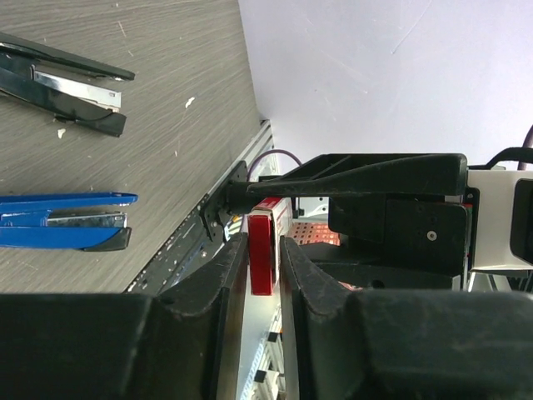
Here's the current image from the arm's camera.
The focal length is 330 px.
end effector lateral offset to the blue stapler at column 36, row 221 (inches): 7.3 to the left
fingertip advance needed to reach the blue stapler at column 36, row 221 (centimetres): 7.1
